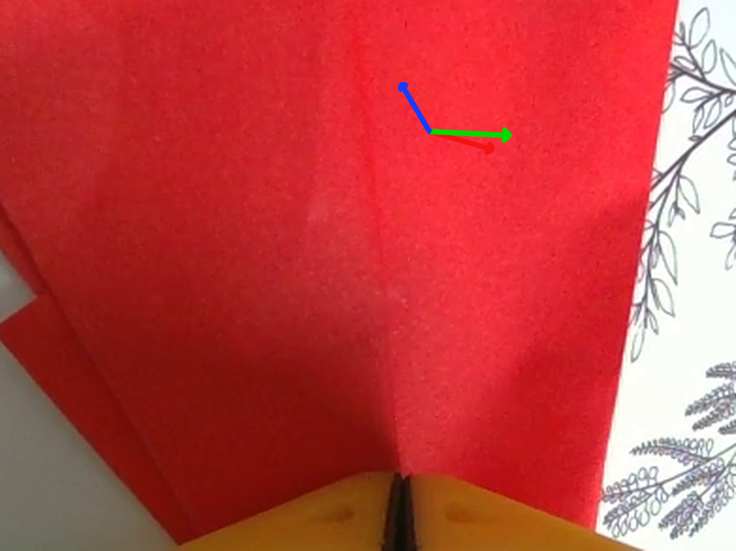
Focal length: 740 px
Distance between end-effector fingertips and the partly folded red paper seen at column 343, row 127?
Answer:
The partly folded red paper seen at column 343, row 127 is 49 mm away.
